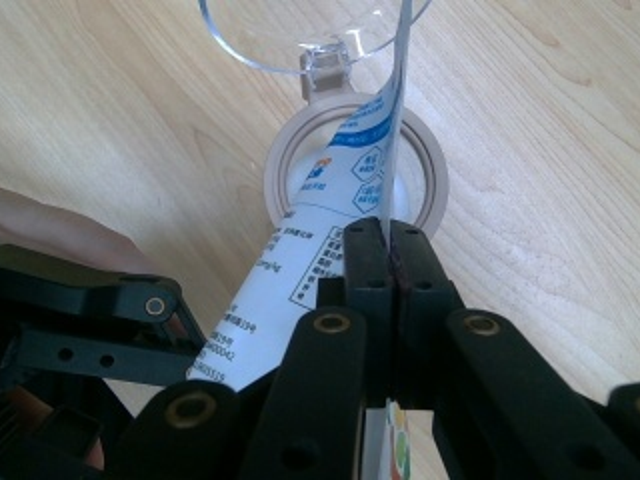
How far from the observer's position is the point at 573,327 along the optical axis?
269mm

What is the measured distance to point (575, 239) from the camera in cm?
27.2

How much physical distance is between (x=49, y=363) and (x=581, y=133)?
309 mm

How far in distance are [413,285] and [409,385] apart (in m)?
0.019

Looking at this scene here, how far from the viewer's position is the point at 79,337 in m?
0.117

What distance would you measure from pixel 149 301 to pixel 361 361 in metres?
0.056

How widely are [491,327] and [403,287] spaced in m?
0.017

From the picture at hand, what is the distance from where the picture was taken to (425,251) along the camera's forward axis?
0.310 feet

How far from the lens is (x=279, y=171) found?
0.184m

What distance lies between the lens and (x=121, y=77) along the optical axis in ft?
0.924

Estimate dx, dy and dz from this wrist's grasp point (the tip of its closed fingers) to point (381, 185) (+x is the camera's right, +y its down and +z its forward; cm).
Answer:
(0.4, -2.3, 1.9)

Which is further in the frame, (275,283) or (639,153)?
(639,153)

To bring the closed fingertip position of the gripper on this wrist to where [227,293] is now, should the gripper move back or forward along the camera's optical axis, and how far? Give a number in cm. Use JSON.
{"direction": "forward", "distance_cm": 16.2}

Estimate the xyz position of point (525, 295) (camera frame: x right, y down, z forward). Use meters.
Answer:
(0.131, 0.035, 0.270)

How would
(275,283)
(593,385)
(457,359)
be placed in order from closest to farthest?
(457,359) < (275,283) < (593,385)

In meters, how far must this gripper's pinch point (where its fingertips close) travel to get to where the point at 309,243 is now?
0.025

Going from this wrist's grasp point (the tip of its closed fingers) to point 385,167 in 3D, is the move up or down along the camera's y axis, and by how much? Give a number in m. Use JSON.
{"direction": "up", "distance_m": 0.028}

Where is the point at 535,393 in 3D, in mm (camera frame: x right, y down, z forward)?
(29, 20, 56)

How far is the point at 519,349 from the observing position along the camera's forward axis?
66 mm

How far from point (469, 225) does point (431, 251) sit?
19.3cm

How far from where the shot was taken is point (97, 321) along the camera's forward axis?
4.63 inches

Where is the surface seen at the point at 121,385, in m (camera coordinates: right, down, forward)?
(-0.121, 0.089, 0.271)

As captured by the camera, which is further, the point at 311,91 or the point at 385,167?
the point at 311,91

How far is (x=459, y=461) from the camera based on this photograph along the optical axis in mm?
69

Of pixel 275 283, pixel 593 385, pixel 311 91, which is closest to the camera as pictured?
pixel 275 283

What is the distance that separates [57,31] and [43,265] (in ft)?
0.762
